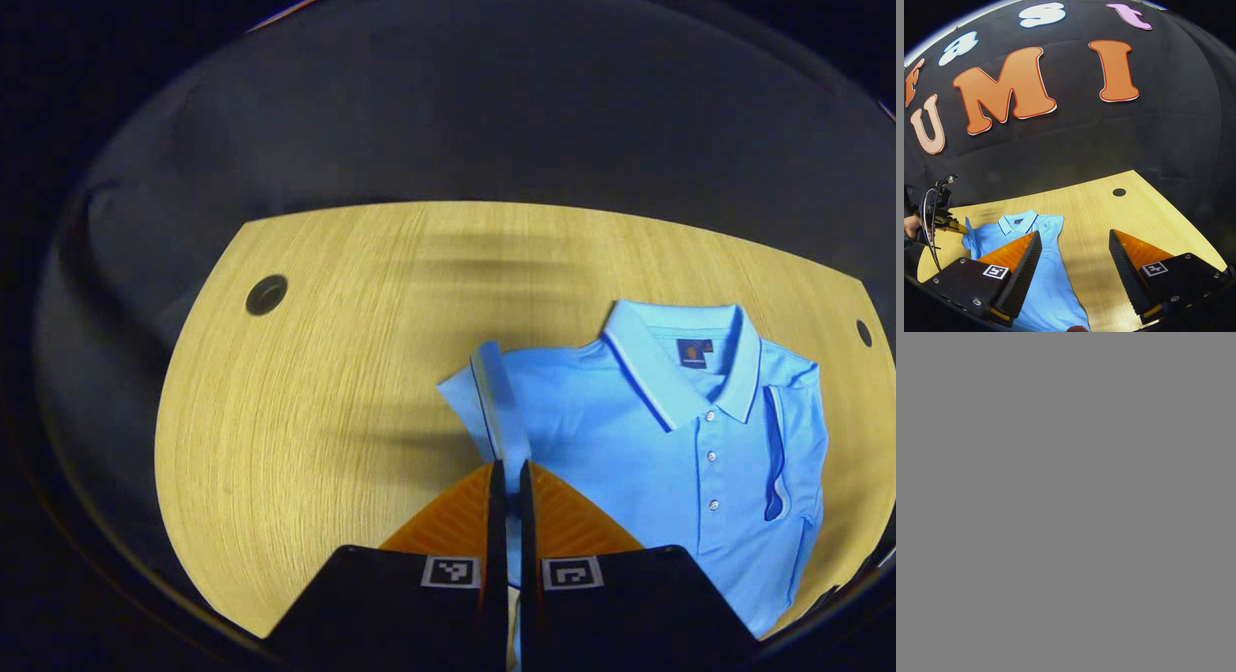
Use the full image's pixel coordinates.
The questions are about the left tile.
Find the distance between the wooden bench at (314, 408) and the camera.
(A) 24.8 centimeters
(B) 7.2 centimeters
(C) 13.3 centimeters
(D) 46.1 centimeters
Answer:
(A) 24.8 centimeters
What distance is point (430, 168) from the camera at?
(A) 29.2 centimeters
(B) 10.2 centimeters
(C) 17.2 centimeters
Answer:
(A) 29.2 centimeters
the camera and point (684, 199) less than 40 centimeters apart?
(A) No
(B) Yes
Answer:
(B) Yes
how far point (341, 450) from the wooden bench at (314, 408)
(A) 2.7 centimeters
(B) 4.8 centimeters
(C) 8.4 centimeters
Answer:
(B) 4.8 centimeters
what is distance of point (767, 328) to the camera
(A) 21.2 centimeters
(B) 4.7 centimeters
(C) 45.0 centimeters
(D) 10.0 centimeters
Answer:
(A) 21.2 centimeters
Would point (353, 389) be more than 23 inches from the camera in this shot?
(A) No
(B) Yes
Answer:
(A) No
